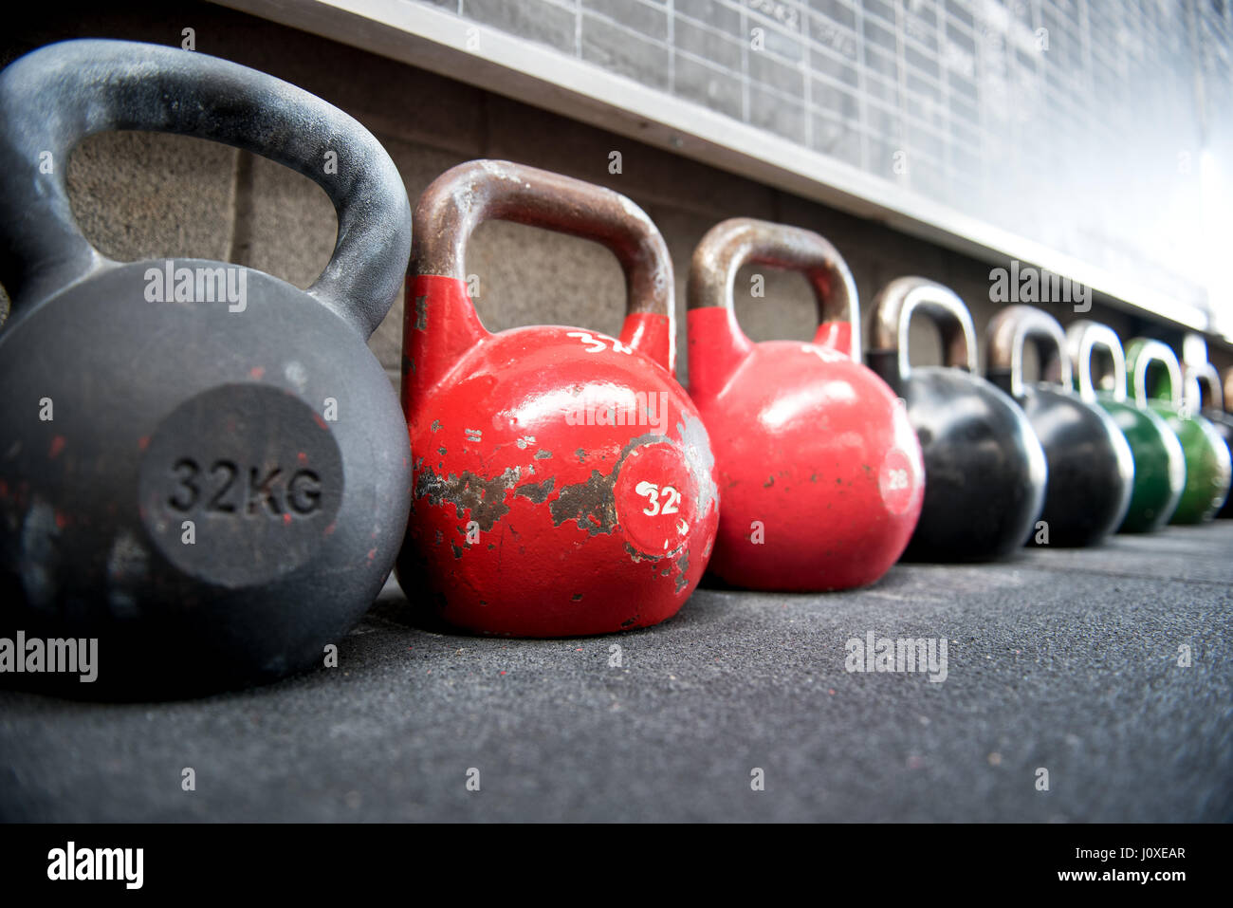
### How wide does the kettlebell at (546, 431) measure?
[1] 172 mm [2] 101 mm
[1]

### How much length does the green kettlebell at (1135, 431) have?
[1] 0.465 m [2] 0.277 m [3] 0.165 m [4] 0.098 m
[2]

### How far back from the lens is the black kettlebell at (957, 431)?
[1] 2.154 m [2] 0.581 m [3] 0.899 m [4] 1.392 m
[3]

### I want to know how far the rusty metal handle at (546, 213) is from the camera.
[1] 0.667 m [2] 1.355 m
[1]

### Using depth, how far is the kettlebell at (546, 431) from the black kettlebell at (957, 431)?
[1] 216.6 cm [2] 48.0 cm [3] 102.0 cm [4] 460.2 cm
[2]

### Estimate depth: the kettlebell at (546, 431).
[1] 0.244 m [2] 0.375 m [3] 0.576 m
[3]

